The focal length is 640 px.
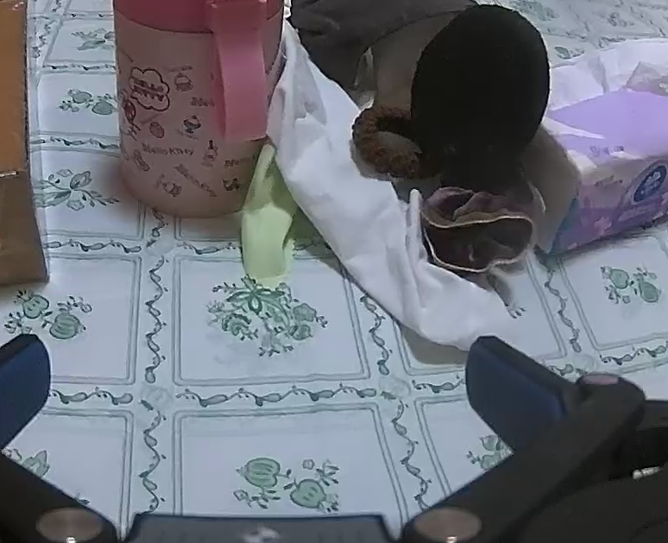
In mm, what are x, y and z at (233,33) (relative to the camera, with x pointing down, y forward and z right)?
(-99, 254, -41)

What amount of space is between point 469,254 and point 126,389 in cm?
16.8

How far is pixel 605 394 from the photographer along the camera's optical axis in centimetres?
9.3

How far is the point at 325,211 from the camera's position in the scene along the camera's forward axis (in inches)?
12.11

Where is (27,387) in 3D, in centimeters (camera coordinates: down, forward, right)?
(2.5, 11.7, -6.0)

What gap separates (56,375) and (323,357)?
0.114 metres

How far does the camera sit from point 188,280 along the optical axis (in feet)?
0.976

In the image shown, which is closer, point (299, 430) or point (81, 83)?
point (299, 430)

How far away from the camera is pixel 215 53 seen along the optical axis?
0.845 ft

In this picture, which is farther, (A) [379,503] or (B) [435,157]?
(B) [435,157]

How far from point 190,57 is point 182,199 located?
0.082 metres

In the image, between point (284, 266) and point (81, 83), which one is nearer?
point (284, 266)

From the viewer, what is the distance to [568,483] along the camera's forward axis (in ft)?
0.247

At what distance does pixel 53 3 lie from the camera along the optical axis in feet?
1.539

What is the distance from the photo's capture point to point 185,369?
10.40 inches

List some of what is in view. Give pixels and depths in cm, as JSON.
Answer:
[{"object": "pale green cloth", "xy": [267, 226], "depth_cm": 31.2}, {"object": "dark knit hat", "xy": [480, 88], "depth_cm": 29.3}, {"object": "purple scrunchie", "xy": [470, 233], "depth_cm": 30.5}, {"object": "pink lidded cup", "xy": [195, 69], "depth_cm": 26.8}, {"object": "tissue pack", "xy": [632, 174], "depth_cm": 31.6}, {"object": "brown scrunchie", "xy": [381, 144], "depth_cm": 31.9}]

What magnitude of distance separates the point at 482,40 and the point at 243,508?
0.758ft

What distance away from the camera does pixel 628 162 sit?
1.011 feet
